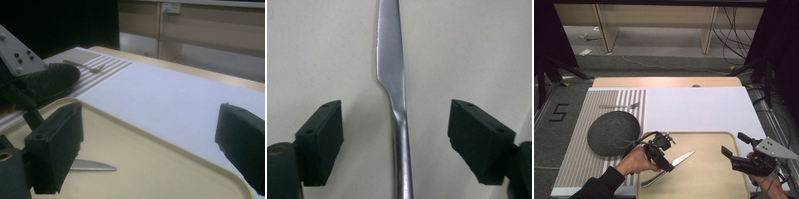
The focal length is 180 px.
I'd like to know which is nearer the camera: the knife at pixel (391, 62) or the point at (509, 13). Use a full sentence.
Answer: Comparing how far the knife at pixel (391, 62) and the point at (509, 13) are from the camera, the nearer is the knife at pixel (391, 62).
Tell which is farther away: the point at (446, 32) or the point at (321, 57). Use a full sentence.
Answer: Of the pair the point at (446, 32) and the point at (321, 57), the one farther out is the point at (446, 32).
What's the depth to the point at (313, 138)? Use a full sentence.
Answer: The scene depth at the point at (313, 138) is 0.062 meters.
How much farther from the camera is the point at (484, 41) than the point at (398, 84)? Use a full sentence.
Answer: The depth of the point at (484, 41) exceeds that of the point at (398, 84) by 0.029 meters.
